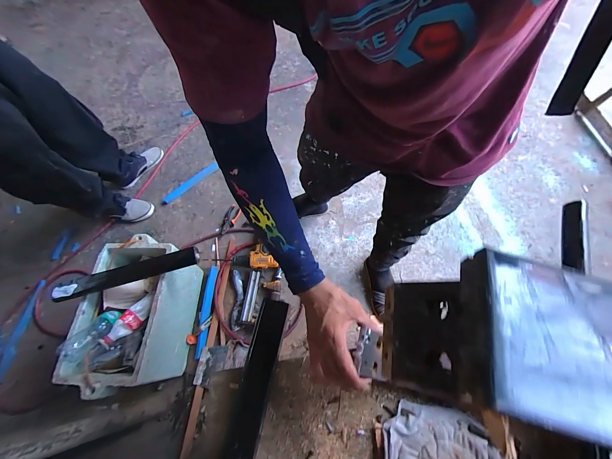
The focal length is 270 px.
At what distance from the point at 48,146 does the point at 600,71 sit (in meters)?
2.790

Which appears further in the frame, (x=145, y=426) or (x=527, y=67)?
(x=145, y=426)

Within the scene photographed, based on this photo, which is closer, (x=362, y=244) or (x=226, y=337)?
(x=226, y=337)

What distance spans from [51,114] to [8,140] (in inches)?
8.53

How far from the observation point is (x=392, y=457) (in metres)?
0.402

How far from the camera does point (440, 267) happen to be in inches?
44.25

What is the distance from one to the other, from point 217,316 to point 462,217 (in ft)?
3.713

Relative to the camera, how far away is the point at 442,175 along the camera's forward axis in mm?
511

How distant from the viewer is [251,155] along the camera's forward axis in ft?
1.208

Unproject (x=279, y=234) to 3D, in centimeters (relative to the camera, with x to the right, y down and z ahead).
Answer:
(-3.9, 0.8, 39.9)

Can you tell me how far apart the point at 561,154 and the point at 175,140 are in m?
1.995

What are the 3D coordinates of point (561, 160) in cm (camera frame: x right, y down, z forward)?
(130.6, -35.2, 137.4)

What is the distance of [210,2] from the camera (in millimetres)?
196

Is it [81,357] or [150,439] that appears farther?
[150,439]

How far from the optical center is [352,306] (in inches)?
16.26

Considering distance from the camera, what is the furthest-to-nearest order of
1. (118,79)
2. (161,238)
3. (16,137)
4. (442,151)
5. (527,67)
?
1. (118,79)
2. (161,238)
3. (16,137)
4. (442,151)
5. (527,67)

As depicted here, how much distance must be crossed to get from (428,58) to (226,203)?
1099 millimetres

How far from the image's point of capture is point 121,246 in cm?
87.1

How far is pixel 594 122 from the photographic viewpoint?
1.431 meters

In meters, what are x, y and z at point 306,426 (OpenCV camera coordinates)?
(0.001, 0.324, 0.441)

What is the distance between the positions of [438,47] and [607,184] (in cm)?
169.3

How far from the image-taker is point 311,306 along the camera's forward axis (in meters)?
0.422

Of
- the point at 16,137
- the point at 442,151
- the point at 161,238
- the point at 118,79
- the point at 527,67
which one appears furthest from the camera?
the point at 118,79
